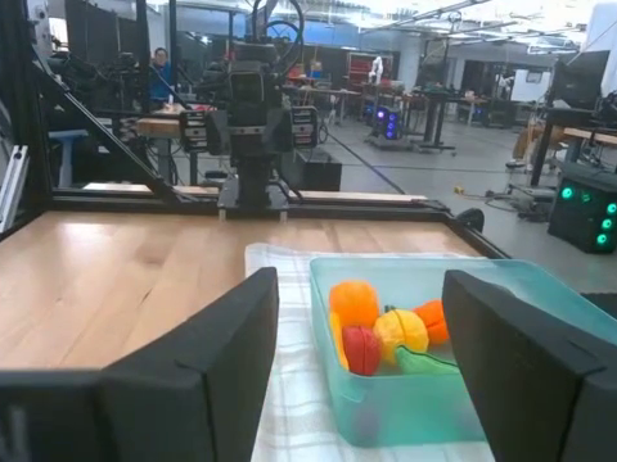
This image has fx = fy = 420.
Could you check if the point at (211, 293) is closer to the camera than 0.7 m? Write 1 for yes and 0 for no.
1
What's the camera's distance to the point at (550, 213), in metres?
Roughly 3.469 m
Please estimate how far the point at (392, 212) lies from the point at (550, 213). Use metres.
Roughly 3.288 m
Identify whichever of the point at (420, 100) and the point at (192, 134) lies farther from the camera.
The point at (420, 100)
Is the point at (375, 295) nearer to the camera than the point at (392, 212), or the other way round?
The point at (375, 295)
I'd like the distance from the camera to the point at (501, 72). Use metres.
Roughly 4.992 m
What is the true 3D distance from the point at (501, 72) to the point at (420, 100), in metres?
Roughly 1.009 m
